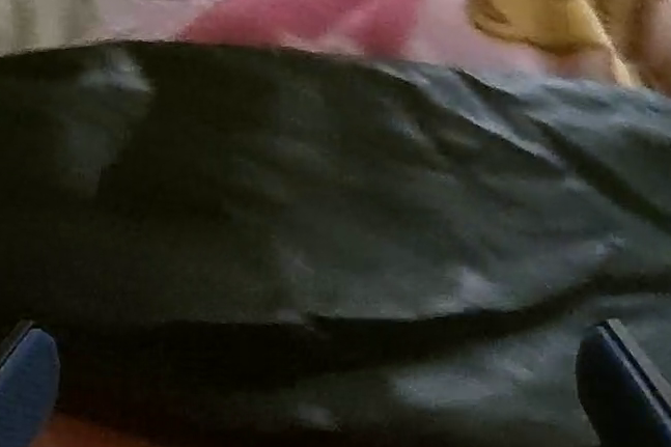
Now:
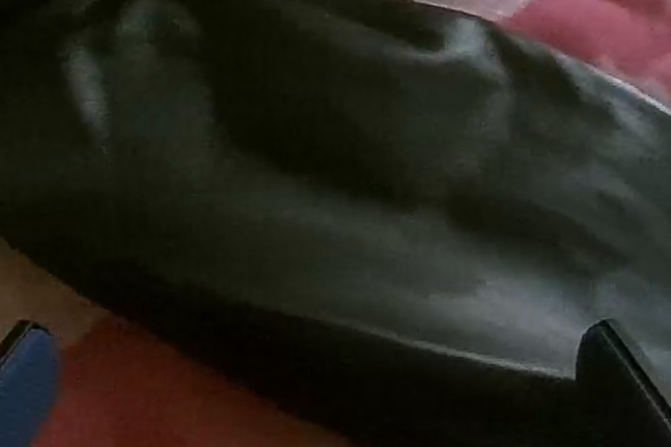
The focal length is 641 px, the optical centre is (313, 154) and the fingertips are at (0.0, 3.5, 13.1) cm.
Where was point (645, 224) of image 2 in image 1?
[320, 167]
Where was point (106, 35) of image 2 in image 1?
out of view
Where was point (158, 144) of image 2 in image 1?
out of view
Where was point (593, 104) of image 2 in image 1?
[247, 79]
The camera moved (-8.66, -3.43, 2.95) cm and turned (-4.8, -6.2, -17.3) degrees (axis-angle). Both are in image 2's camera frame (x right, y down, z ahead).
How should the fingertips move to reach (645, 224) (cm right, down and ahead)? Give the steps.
Match in image 1: (320, 167)
Lens distortion: too large to triangulate
Estimated depth ≈ 18.9 cm
Right of the camera ≈ 10.9 cm
Down from the camera ≈ 2.3 cm
Offset = (right, down, depth) - fingertips = (10.9, 2.3, 18.9) - (0.0, 3.5, 13.1) = (10.9, -1.2, 5.8) cm
Between the fingers? no
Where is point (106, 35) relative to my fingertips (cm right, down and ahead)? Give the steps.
Match in image 1: out of view, so can't triangulate
Estimated depth ≈ 16.5 cm
Right of the camera ≈ -5.6 cm
Down from the camera ≈ -3.2 cm
Offset = (right, down, depth) - fingertips = (-5.6, -3.2, 16.5) - (0.0, 3.5, 13.1) = (-5.6, -6.7, 3.4) cm
Between the fingers? no
